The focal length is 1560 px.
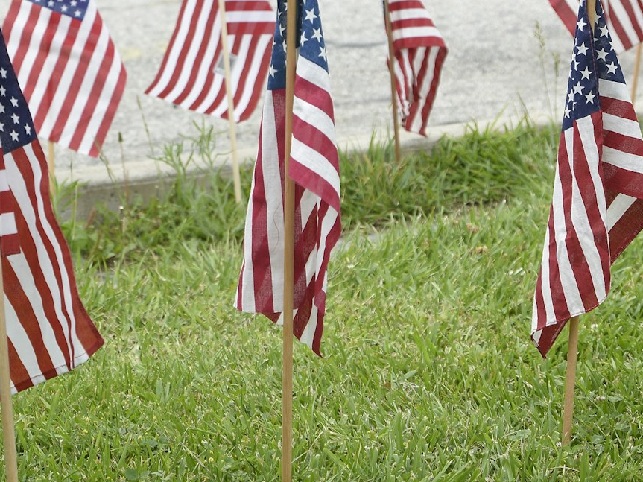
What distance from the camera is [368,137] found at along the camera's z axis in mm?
6006

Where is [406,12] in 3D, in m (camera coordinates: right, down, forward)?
(0.29, -0.79, 5.38)

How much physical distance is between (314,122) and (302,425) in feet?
2.74

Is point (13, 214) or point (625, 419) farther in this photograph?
point (625, 419)

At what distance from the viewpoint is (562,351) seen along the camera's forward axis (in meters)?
4.19

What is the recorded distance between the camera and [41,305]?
3.19 m

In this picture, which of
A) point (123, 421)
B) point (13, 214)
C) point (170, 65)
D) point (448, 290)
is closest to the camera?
point (13, 214)

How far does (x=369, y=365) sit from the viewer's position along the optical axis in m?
4.09

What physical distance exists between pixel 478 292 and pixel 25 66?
5.26ft

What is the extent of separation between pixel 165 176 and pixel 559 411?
82.9 inches

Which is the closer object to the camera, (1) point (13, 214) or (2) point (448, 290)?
(1) point (13, 214)

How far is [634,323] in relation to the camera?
4.29 meters

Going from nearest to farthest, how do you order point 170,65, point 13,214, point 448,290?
point 13,214
point 448,290
point 170,65

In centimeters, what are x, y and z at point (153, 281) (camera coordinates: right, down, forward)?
(-52, 13, 481)

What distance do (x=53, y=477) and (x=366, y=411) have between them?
79cm

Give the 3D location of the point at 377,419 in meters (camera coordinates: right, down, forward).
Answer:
(0.13, 0.42, 3.77)

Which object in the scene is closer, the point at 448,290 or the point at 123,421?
the point at 123,421

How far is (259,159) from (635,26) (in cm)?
258

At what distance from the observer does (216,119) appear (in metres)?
6.49

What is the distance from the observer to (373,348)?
4207mm

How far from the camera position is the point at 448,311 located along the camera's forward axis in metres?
4.46

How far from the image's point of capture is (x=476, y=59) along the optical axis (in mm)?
7496

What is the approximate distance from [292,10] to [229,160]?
2631mm
